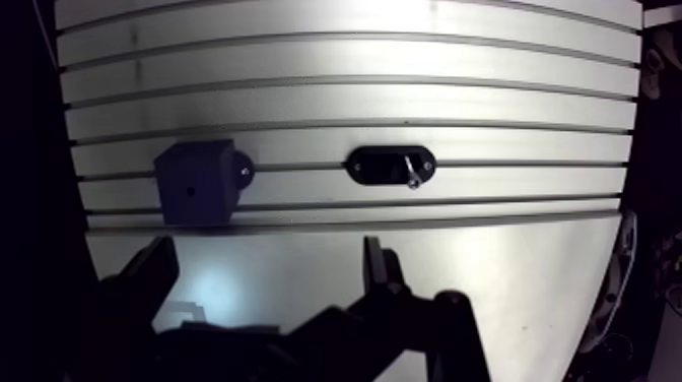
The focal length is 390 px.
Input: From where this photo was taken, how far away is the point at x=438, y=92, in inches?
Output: 16.8 in
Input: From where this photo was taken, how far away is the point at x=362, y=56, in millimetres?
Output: 408 mm
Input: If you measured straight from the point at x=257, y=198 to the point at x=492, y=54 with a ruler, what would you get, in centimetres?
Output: 33.2 cm
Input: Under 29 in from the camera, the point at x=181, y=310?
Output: Yes
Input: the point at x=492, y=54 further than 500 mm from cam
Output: No
